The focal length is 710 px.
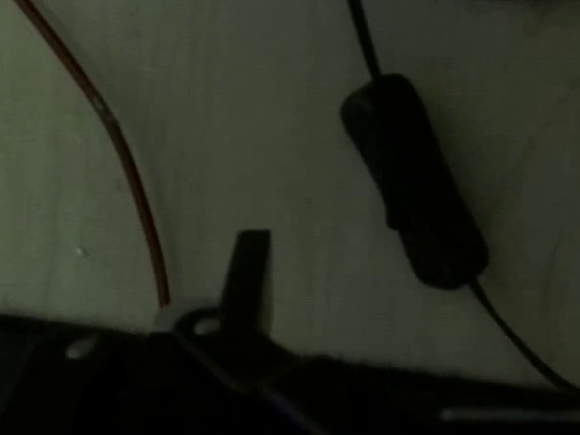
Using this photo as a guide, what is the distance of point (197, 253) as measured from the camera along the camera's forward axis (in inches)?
7.92

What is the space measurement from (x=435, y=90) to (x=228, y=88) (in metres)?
0.057

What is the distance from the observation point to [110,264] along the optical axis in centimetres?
20.2

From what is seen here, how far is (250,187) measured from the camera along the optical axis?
0.198m

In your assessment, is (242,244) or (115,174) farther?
(115,174)

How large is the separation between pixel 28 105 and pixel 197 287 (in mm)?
67

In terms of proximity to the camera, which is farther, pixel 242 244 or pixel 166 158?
pixel 166 158

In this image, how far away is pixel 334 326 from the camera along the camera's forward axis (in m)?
0.205

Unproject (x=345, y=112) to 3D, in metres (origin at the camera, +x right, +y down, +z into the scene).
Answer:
(0.015, -0.028, 0.186)

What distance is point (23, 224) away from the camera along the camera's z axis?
0.656 feet

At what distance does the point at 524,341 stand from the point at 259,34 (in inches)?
4.58

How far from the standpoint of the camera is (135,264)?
202 millimetres

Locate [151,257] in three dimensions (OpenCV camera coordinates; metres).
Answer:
(-0.037, 0.011, 0.196)

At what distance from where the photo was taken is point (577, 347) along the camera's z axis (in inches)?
8.14

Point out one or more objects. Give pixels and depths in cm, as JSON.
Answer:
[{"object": "black inline switch", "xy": [414, 184], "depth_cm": 17.8}]

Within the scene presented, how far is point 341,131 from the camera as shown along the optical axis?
0.641 ft
